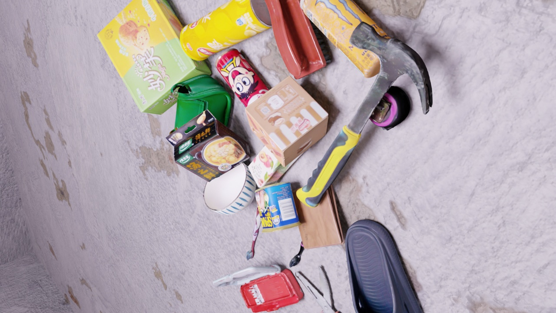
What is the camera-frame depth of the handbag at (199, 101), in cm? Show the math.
Edge pixels: (176, 102), (232, 102)
True span across the view ≈ 11.2 cm
Span in the image = 232 - 176 = 56 px
Focal length ≈ 400 px
Distance from the camera = focal length * true span / span in the image = 400 * 11.2 / 56 = 80.0 cm
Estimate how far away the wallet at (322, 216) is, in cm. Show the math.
Edge pixels: (330, 186), (340, 244)
True span across the view ≈ 10.6 cm
Span in the image = sqrt((340 - 330)^2 + (244 - 186)^2) = 59 px
Distance from the camera = focal length * true span / span in the image = 400 * 10.6 / 59 = 71.9 cm
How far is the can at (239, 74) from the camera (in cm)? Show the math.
Edge pixels: (222, 54), (257, 98)
True span across the view ≈ 10.3 cm
Span in the image = sqrt((257 - 222)^2 + (98 - 54)^2) = 56 px
Distance from the camera = focal length * true span / span in the image = 400 * 10.3 / 56 = 73.6 cm
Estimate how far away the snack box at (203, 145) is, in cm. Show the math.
Edge pixels: (180, 165), (231, 130)
True span across the view ≈ 12.3 cm
Span in the image = sqrt((231 - 180)^2 + (165 - 130)^2) = 62 px
Distance from the camera = focal length * true span / span in the image = 400 * 12.3 / 62 = 79.4 cm
